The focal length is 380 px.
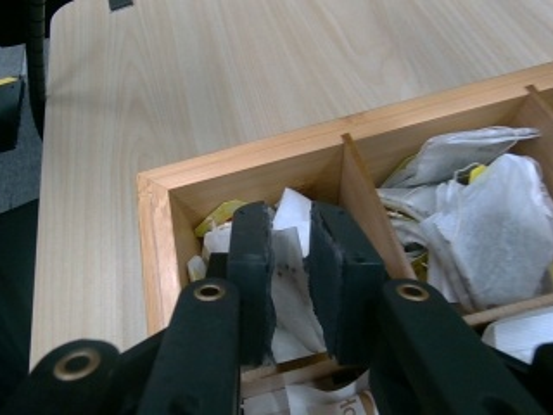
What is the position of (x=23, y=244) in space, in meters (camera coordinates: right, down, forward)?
(-0.193, 0.028, 0.273)

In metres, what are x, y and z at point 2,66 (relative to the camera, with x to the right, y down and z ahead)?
(-0.969, -0.499, 1.263)

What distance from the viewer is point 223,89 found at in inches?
10.26

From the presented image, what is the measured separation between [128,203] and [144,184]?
95mm

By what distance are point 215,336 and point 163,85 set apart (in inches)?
9.74

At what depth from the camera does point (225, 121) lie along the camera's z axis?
0.808ft

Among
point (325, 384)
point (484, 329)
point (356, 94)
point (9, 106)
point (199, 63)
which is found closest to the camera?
point (484, 329)

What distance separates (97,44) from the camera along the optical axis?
0.981 ft

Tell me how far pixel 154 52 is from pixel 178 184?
197mm

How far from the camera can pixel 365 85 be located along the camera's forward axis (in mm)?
250

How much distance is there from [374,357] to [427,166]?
0.086 m

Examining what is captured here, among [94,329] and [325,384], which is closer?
[325,384]

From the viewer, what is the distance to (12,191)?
0.995 metres

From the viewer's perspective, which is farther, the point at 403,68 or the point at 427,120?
the point at 403,68

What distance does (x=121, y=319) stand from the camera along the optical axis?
189 millimetres

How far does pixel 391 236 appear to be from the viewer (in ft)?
0.387

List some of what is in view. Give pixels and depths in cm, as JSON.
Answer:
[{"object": "white paper tea bag", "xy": [289, 260], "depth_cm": 11.4}]

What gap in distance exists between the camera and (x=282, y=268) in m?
0.114
